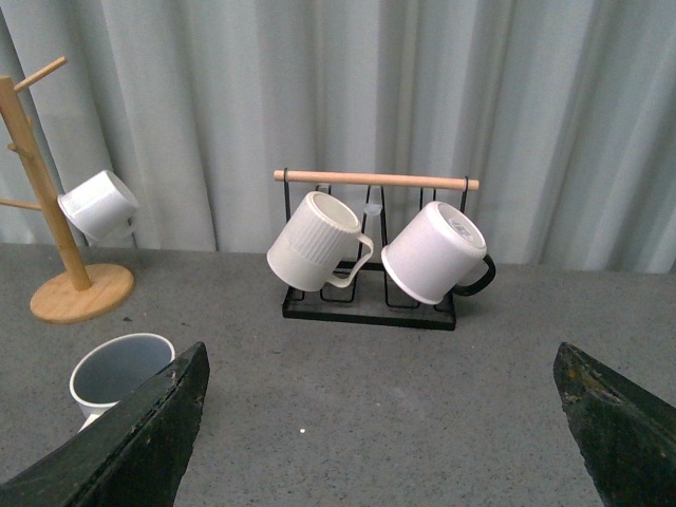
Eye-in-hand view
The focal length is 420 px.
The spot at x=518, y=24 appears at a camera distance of five hundred forty-one millimetres.
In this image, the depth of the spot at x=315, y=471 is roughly three hundred seventy-one millimetres.
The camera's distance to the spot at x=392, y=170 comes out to six hundred forty-five millimetres.
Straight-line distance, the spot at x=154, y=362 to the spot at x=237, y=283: two hundred forty-five millimetres.
